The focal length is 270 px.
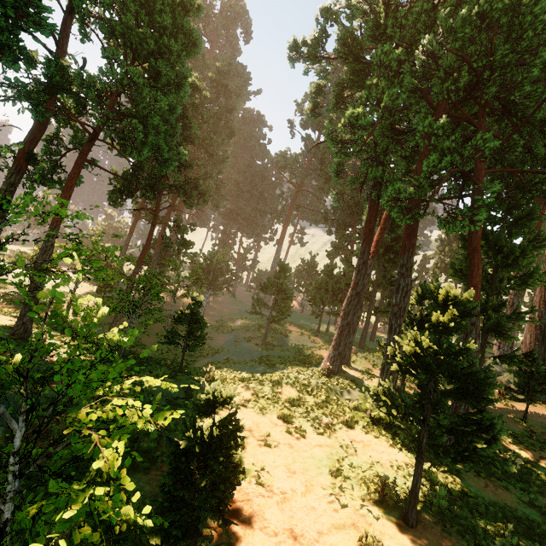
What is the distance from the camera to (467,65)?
9562 millimetres

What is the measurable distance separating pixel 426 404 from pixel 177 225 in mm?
23919

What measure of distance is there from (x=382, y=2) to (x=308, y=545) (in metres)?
21.2

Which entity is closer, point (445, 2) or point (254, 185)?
point (445, 2)

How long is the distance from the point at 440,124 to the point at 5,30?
23866 millimetres

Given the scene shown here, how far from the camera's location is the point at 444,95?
399 inches

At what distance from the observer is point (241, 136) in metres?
53.3

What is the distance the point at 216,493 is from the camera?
16.3 feet

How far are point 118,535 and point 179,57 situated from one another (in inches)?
808

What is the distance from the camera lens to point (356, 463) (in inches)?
355

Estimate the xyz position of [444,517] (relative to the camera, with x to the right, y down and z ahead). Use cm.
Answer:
(461, 656, 733)

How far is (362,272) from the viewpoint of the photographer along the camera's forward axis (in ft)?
49.8

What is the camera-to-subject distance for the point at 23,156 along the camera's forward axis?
55.7ft

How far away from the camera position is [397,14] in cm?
1179

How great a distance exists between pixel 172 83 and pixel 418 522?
21.2 meters

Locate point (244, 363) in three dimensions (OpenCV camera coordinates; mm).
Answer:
(-2179, 6927, 20812)

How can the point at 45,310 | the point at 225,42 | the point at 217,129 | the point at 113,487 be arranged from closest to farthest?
1. the point at 113,487
2. the point at 45,310
3. the point at 217,129
4. the point at 225,42

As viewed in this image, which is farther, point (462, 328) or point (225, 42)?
point (225, 42)

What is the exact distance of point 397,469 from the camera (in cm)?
907

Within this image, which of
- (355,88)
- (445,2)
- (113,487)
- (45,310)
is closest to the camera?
(113,487)

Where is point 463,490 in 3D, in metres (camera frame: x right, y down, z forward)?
(5.91, 6.74, 8.47)

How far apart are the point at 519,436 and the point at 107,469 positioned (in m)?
18.3

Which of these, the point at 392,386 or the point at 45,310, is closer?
the point at 392,386
